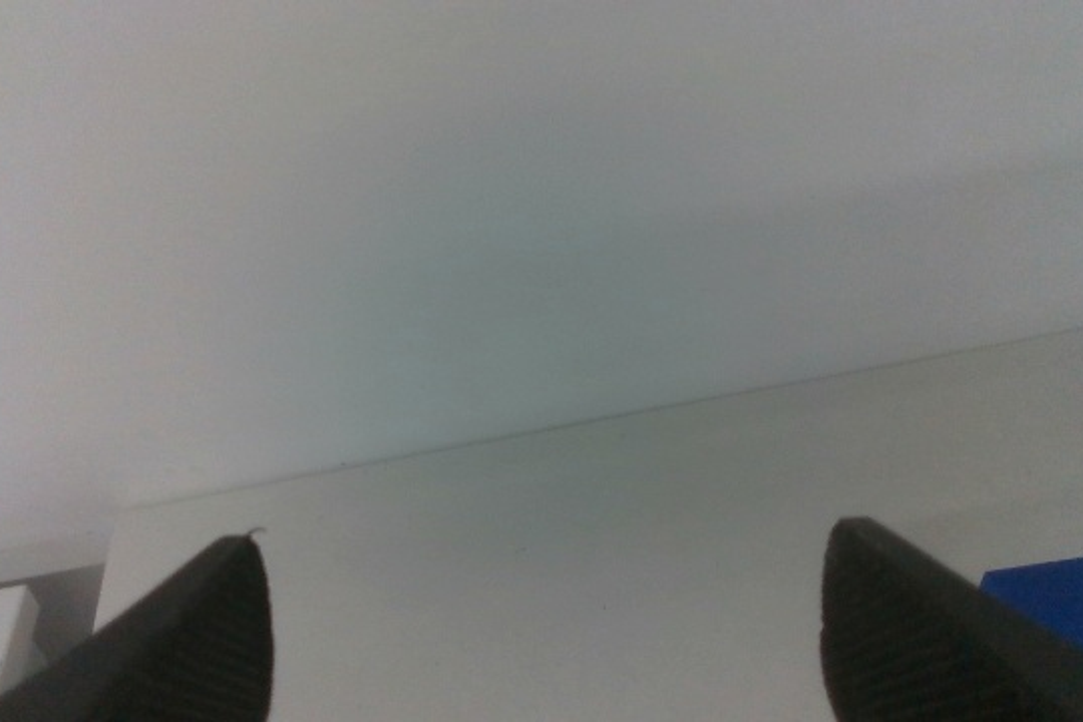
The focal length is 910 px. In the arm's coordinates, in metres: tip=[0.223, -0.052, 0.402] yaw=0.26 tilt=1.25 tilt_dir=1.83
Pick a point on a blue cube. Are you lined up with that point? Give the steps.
Blue cube: pixel (1067, 606)
Spot straight below the gripper: below the picture
Offset right in the picture ≈ 0.236 m
Offset up in the picture ≈ 0.171 m
Picture right, in the arm's axes = (cos(yaw), sin(yaw)) = (cos(0.26), sin(0.26)) = (0.966, 0.257)
Picture up, in the arm's axes = (-sin(yaw), cos(yaw)) = (-0.257, 0.966)
Move = offset right · picture right + offset up · picture up = 0.236 · (0.966, 0.257) + 0.171 · (-0.257, 0.966) = (0.184, 0.226) m
Target = tip + move = (0.223, -0.052) + (0.184, 0.226) = (0.407, 0.174) m
Distance to move = √(0.184² + 0.226²) = 0.291 m
Lined up (within 0.02 m)? 0.291 ≥ 0.02, so no
